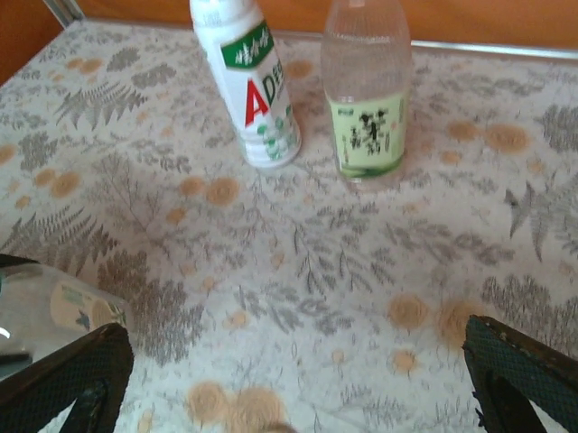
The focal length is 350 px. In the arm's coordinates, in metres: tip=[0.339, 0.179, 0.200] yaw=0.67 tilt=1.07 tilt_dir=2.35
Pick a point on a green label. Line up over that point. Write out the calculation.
Green label: at (247, 51)
Going straight down, the gripper lands at: (346, 408)
Gap right in the image ≈ -0.044 m
Gap up in the image ≈ 0.226 m
Image right, in the arm's axes = (cos(yaw), sin(yaw)) = (cos(0.67), sin(0.67)) = (0.784, 0.621)
Image up, in the arm's axes = (-sin(yaw), cos(yaw)) = (-0.621, 0.784)
Move = gap right × image right + gap up × image up = -0.044 × (0.784, 0.621) + 0.226 × (-0.621, 0.784) = (-0.175, 0.150) m
Target = tip + move = (0.339, 0.179) + (-0.175, 0.150) = (0.164, 0.329) m
Length of the move = √((-0.175)² + 0.150²) = 0.230 m
Already lined up (within 0.02 m)? 0.230 ≥ 0.02, so no
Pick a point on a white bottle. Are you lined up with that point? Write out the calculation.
White bottle: at (231, 29)
Going straight down, the gripper lands at: (346, 408)
Gap right in the image ≈ -0.050 m
Gap up in the image ≈ 0.226 m
Image right, in the arm's axes = (cos(yaw), sin(yaw)) = (cos(0.67), sin(0.67)) = (0.784, 0.621)
Image up, in the arm's axes = (-sin(yaw), cos(yaw)) = (-0.621, 0.784)
Move = gap right × image right + gap up × image up = -0.050 × (0.784, 0.621) + 0.226 × (-0.621, 0.784) = (-0.180, 0.146) m
Target = tip + move = (0.339, 0.179) + (-0.180, 0.146) = (0.159, 0.325) m
Length of the move = √((-0.180)² + 0.146²) = 0.232 m
Lined up (within 0.02 m)? 0.232 ≥ 0.02, so no
